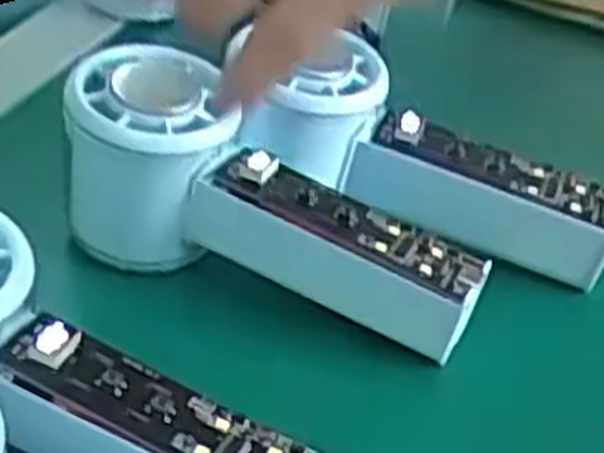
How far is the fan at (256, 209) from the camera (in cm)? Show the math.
Edge pixels: (68, 137), (490, 263)
True span ≈ 14.8 cm
Span in pixels = √((490 − 68)² + (263 − 137)²) = 440 px
Focal length ≈ 1070 px
Depth = focal length × true span / span in pixels = 1070 × 14.8 / 440 = 36.0 cm
